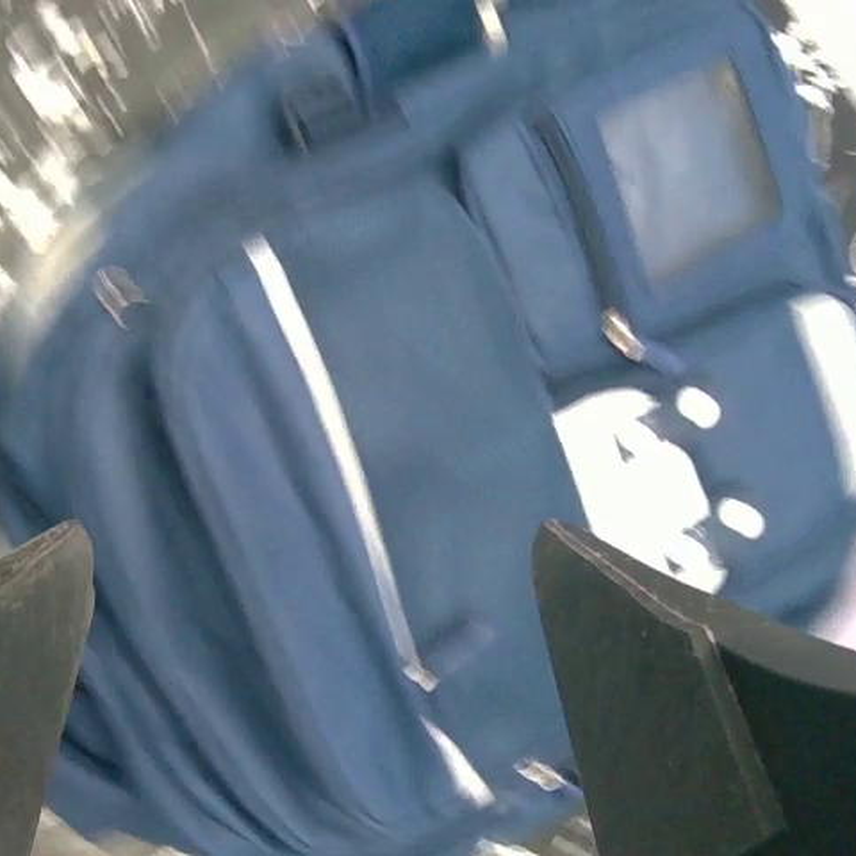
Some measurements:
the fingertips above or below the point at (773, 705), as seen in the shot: Above
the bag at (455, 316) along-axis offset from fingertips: 147 mm
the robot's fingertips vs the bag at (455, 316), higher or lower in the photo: Lower
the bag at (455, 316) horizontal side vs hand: Right
